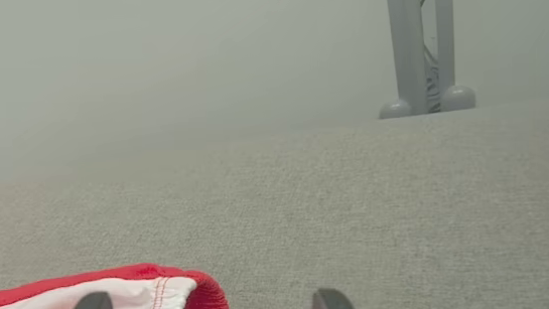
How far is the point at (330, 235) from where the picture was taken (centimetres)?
27 cm.
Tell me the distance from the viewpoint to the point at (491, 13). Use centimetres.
61 cm.
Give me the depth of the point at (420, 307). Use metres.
0.21 m.
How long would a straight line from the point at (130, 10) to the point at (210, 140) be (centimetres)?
20 cm.
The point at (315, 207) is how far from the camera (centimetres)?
30 cm.
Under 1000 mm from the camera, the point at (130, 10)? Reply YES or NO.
YES.
